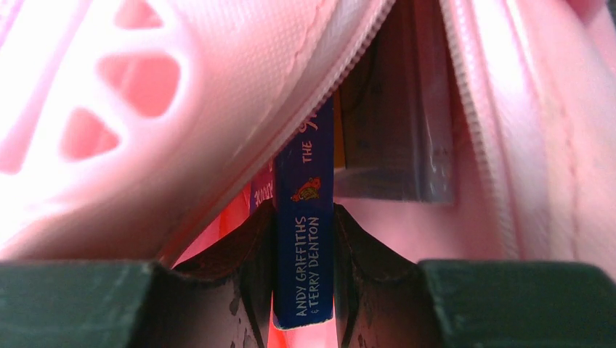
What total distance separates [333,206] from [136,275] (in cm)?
10.2

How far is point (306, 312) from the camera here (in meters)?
0.12

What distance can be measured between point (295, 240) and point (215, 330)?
65mm

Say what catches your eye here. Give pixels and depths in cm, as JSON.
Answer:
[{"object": "slim dark-blue paperback book", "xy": [305, 275], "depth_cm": 11.9}]

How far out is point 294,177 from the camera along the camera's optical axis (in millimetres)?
117

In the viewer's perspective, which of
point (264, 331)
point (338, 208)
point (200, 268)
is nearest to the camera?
point (200, 268)

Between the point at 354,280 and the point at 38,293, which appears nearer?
the point at 38,293

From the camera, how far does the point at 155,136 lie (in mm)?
79

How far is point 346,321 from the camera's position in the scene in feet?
0.29

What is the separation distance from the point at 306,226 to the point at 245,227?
24 millimetres

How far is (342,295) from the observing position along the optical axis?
9.7cm

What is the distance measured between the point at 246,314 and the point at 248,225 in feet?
0.12

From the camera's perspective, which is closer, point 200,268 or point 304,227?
point 200,268

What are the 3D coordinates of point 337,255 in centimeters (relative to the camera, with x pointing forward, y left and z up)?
(11.2, -1.0, -2.9)

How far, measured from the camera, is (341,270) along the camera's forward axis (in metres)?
0.10

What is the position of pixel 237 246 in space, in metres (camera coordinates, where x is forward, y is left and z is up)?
(0.091, 0.021, -0.021)

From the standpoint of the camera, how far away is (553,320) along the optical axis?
31 mm

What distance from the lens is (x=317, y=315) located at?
0.12 meters
